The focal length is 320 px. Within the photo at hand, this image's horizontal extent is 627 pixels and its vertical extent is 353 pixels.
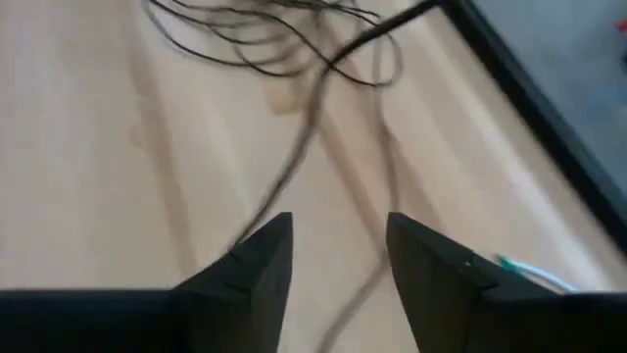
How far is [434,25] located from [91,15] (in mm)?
312

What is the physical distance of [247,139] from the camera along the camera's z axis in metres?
0.223

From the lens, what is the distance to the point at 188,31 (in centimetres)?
25.3

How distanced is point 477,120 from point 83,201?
0.307 meters

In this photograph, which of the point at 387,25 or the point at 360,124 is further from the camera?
the point at 387,25

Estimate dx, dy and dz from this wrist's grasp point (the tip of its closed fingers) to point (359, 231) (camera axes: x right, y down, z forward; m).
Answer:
(0.021, 0.020, 0.103)

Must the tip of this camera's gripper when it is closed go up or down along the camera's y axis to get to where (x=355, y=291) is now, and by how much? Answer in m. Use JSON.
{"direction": "down", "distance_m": 0.054}

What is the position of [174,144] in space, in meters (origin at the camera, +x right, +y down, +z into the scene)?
(-0.092, -0.020, 0.210)

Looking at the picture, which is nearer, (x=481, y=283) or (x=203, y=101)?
(x=481, y=283)

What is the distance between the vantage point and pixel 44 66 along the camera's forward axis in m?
0.213

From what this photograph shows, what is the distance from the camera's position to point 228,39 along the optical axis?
23.9 cm

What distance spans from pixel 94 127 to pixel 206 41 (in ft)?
0.351

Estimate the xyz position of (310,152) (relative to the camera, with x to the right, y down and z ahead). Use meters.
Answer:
(-0.002, -0.016, 0.230)

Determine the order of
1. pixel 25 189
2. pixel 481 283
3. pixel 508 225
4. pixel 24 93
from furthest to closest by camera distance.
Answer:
pixel 508 225
pixel 24 93
pixel 25 189
pixel 481 283

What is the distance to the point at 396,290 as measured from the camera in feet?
0.660

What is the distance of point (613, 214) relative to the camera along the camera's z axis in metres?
0.255

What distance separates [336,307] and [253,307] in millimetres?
142

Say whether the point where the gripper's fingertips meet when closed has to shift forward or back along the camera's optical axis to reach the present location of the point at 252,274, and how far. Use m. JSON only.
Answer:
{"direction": "back", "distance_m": 0.046}

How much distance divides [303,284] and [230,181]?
0.262ft

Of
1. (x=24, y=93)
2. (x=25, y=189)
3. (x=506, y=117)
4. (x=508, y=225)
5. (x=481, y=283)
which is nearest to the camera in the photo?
(x=481, y=283)

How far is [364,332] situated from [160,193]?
15.0 centimetres

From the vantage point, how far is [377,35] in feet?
0.989

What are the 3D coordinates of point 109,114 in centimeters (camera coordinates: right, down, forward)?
(-13.5, -4.0, 20.8)

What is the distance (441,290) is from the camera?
73 millimetres

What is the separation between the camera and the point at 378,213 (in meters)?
0.222

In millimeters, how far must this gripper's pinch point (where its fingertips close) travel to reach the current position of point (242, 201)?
109

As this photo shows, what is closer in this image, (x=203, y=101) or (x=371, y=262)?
(x=371, y=262)
